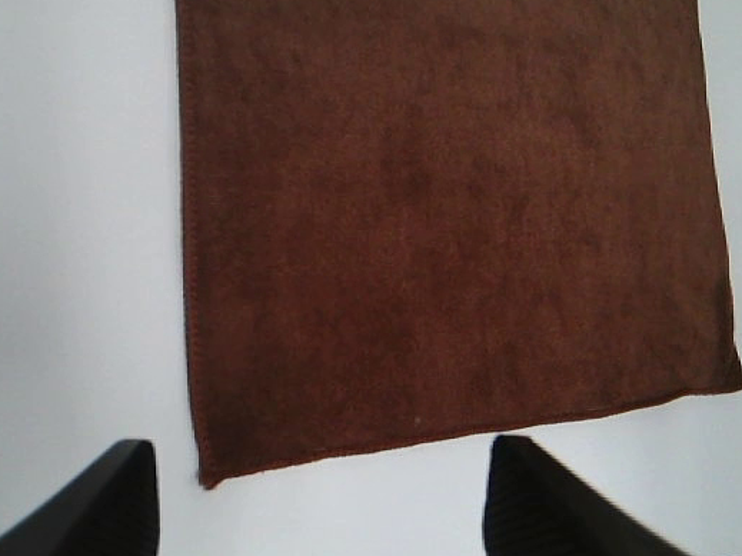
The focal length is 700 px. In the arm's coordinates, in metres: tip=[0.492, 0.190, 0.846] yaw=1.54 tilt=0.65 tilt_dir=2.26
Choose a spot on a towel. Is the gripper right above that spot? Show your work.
Towel: pixel (438, 203)
Where the gripper would land: (124, 415)
Error right in the picture ≈ 0.133 m
Error up in the picture ≈ 0.083 m
Picture right, in the arm's axes = (cos(yaw), sin(yaw)) = (cos(1.54), sin(1.54)) = (0.031, 1.000)
Picture up, in the arm's axes = (-sin(yaw), cos(yaw)) = (-1.000, 0.031)
Move = error right × picture right + error up × picture up = 0.133 × (0.031, 1.000) + 0.083 × (-1.000, 0.031) = (-0.079, 0.136) m
New position = tip + move = (0.492, 0.190) + (-0.079, 0.136) = (0.413, 0.326) m
Length of the move = √((-0.079)² + 0.136²) = 0.157 m
Lined up (within 0.02 m)? 0.157 ≥ 0.02, so no
